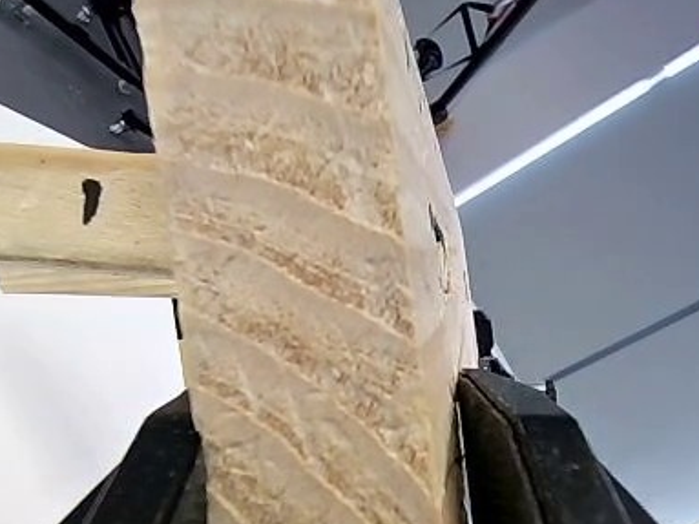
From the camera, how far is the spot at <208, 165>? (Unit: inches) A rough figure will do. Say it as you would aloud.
Three inches.
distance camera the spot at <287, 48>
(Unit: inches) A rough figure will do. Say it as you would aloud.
Three inches.
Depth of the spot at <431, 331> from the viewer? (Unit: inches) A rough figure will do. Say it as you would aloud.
Three inches.
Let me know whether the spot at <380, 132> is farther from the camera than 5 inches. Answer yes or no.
No.
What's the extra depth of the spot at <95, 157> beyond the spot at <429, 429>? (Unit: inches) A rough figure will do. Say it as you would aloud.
Two inches.
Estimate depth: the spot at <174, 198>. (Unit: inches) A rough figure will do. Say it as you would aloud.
Three inches.
